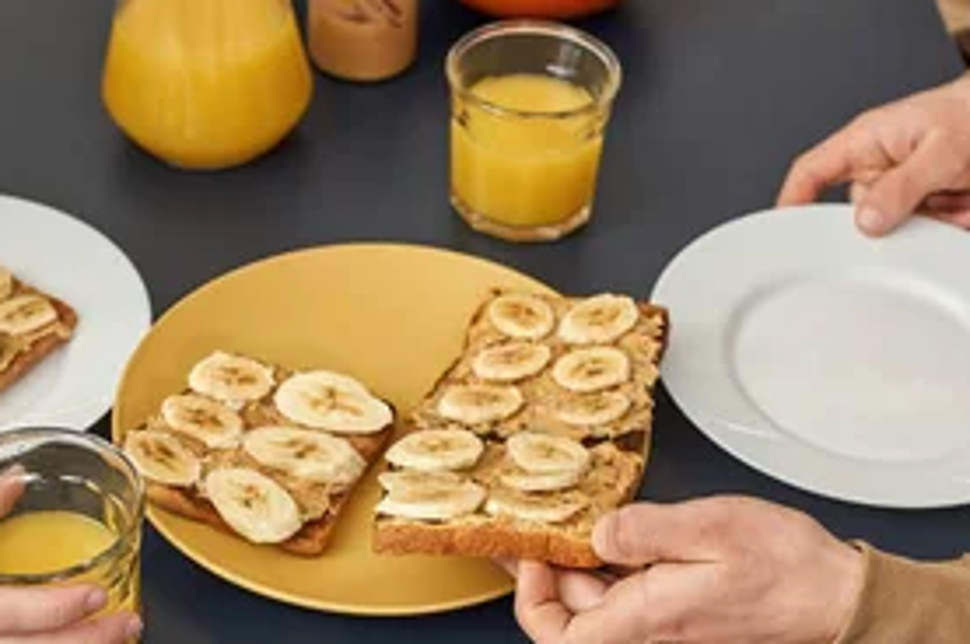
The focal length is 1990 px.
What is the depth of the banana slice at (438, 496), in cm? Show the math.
Edges: (382, 494), (485, 499)
Physical size ≈ 6.1 cm
Size in the image = sqrt((485 - 382)^2 + (499 - 494)^2) = 103 px
Distance = focal length * physical size / size in the image = 1990 * 6.1 / 103 = 117.9 cm
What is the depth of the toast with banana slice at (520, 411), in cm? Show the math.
Edges: (385, 452), (649, 450)
Physical size ≈ 16.7 cm
Size in the image = sqrt((649 - 385)^2 + (452 - 450)^2) = 264 px
Distance = focal length * physical size / size in the image = 1990 * 16.7 / 264 = 125.9 cm
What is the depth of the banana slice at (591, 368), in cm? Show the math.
Edges: (550, 374), (632, 364)
Physical size ≈ 5.3 cm
Size in the image = sqrt((632 - 550)^2 + (374 - 364)^2) = 83 px
Distance = focal length * physical size / size in the image = 1990 * 5.3 / 83 = 127.1 cm
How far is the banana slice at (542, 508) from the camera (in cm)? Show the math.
Edges: (485, 503), (588, 507)
Physical size ≈ 6.1 cm
Size in the image = sqrt((588 - 485)^2 + (507 - 503)^2) = 103 px
Distance = focal length * physical size / size in the image = 1990 * 6.1 / 103 = 117.9 cm
